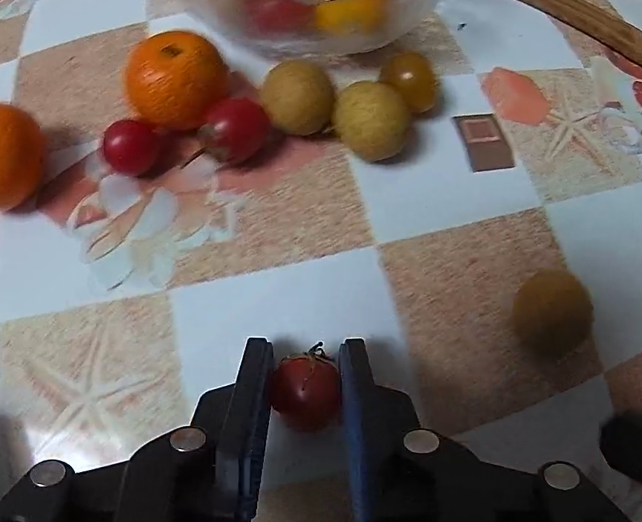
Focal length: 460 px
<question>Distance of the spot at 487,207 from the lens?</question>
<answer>15.1 cm</answer>
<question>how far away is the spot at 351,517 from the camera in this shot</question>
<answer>11.4 cm</answer>
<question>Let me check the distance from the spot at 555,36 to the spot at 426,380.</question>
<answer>17.8 cm</answer>
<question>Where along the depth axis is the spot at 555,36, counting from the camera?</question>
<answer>18.7 cm</answer>
